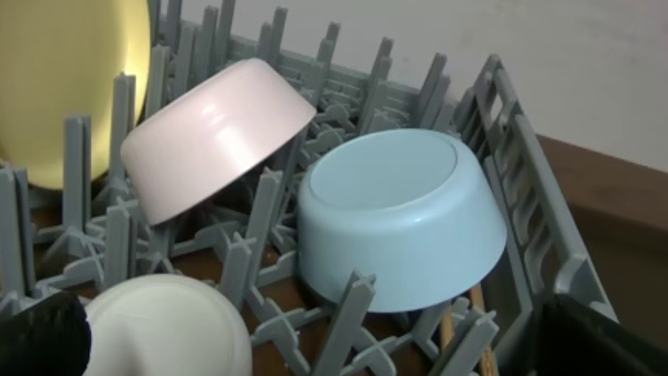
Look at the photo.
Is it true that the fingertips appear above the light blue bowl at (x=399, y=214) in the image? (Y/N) N.
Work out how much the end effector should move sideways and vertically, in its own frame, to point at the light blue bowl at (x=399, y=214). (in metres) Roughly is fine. Shift 0.05 metres right and 0.06 metres down.
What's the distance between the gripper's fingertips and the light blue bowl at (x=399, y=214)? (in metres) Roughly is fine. I'd put it at 0.15 metres.
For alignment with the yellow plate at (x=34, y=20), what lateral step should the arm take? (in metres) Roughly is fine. Looks like 0.16 metres left.
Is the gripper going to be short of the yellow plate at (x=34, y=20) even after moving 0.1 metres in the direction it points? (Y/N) Y.
